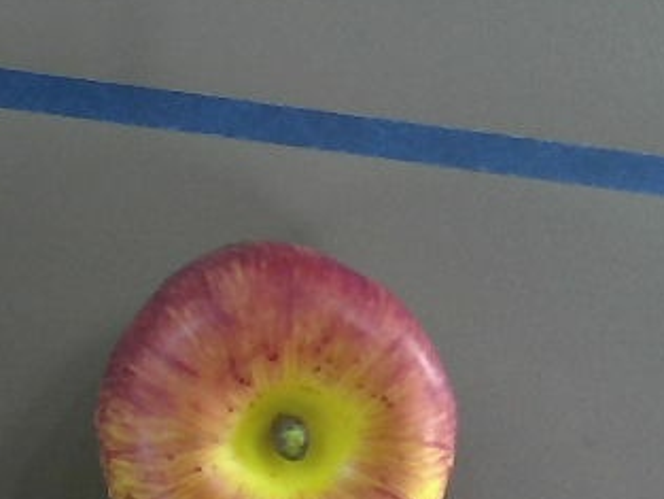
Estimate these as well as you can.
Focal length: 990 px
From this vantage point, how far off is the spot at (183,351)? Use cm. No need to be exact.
Around 18 cm.
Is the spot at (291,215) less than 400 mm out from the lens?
Yes
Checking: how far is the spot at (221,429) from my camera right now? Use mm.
Close to 178 mm.
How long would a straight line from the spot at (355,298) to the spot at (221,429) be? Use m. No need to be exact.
My estimate is 0.03 m.
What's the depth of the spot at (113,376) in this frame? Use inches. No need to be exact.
Somewhere near 7 in.
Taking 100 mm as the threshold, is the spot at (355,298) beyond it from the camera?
Yes
